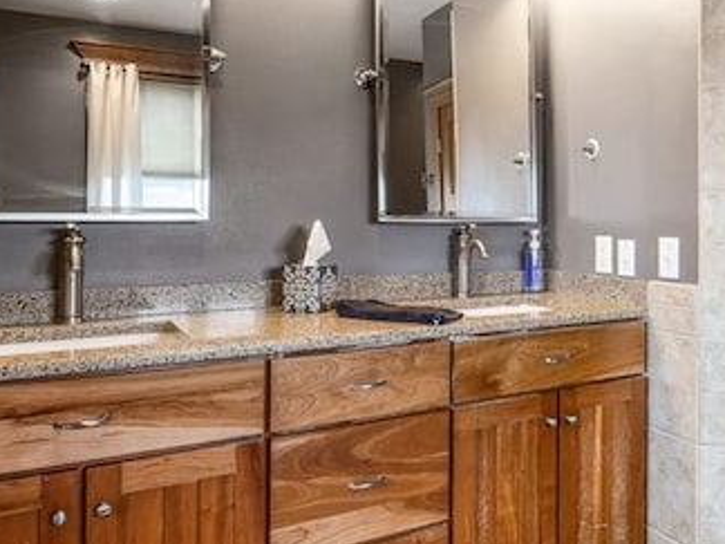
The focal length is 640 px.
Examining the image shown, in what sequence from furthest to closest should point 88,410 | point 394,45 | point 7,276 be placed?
point 394,45, point 7,276, point 88,410

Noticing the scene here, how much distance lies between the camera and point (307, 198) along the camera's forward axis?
2117mm

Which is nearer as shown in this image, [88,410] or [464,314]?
[88,410]

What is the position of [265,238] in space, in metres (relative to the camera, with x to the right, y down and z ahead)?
(-0.29, -0.12, 2.07)

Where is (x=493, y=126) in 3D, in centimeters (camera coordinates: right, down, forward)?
(51, -56, 238)

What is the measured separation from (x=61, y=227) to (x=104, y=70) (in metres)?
0.45

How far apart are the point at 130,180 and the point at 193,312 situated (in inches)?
16.6

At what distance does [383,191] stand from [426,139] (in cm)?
25

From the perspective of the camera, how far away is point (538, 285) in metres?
2.41

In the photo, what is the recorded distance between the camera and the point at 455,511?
174 centimetres

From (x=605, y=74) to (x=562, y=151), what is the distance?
0.35m

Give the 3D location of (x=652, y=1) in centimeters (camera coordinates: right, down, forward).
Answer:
(95, -89, 191)

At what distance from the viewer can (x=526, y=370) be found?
1.80 meters

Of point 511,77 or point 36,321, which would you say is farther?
point 511,77

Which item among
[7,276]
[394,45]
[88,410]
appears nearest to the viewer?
[88,410]

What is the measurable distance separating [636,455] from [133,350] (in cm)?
151

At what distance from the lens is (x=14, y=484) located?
1.34 meters

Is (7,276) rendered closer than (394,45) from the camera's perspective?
Yes

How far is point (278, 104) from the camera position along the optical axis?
2.06m

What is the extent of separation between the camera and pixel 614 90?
82.8 inches

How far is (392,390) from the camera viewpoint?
1635 millimetres

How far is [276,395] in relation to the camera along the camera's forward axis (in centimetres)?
151

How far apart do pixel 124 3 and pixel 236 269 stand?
32.9 inches
